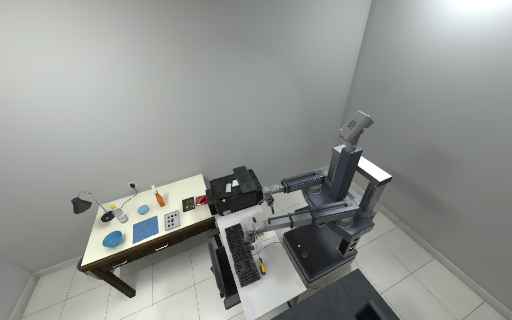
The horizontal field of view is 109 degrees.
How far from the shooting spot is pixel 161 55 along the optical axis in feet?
4.548

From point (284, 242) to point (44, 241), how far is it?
7.879 feet

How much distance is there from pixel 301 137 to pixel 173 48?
66.86 inches

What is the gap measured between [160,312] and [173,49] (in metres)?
2.280

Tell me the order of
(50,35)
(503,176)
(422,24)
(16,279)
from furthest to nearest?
(16,279), (422,24), (503,176), (50,35)

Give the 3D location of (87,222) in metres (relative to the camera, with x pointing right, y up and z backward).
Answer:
(-1.725, -0.640, -1.901)

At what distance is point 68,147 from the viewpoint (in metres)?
1.475

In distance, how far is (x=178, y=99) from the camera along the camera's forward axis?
160.0 centimetres

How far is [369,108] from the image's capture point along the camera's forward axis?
214.5 centimetres

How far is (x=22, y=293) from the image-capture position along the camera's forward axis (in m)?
1.824

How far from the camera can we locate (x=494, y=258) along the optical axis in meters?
1.510

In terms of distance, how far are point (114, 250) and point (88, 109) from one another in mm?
1098

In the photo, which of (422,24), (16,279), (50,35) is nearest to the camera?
(50,35)

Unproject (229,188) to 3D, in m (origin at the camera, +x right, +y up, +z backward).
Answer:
(-0.229, -0.246, -1.605)

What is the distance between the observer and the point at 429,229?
6.288ft

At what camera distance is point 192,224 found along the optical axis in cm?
159.7

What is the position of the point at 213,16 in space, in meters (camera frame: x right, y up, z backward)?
(-0.316, 1.067, -1.380)

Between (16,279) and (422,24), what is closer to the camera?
(422,24)

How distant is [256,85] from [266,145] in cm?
73.5

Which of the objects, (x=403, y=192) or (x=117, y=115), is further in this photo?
(x=403, y=192)

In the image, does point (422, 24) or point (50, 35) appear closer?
point (50, 35)

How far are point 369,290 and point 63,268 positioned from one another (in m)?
3.040

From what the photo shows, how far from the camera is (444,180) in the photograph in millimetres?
1672
